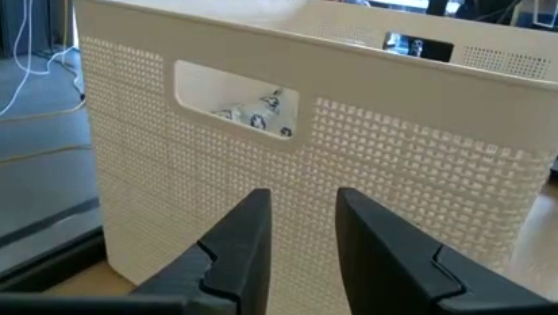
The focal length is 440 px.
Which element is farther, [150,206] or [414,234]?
[150,206]

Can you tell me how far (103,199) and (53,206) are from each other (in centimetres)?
185.9

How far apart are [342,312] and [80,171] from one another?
2311 millimetres

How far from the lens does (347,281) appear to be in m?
0.095

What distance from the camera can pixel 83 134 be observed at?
2681 millimetres

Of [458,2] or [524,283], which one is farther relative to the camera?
[458,2]

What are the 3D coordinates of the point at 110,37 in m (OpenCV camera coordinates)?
(-0.102, -0.072, 0.253)

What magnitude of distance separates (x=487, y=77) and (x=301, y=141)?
8.2 cm

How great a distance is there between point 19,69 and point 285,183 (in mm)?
4329

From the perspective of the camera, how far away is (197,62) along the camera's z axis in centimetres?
22.1

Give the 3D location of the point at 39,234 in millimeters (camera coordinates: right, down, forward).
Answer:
(-990, 319, 1761)

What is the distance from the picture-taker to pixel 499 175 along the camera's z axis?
6.46 inches

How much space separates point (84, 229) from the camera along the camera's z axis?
184.5 cm

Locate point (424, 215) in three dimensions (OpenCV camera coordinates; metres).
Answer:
(0.060, 0.024, 0.186)

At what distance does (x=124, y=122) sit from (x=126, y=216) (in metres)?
0.075

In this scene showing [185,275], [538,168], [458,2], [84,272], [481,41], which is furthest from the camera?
[458,2]

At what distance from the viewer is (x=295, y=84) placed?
0.642 feet

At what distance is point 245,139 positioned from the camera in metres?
0.222

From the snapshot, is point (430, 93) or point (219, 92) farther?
point (219, 92)

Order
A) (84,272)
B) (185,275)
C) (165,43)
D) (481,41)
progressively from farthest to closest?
1. (481,41)
2. (84,272)
3. (165,43)
4. (185,275)

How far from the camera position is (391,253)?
7.2 centimetres

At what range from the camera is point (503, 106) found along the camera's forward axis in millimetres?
155

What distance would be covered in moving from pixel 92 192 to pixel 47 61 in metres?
2.695
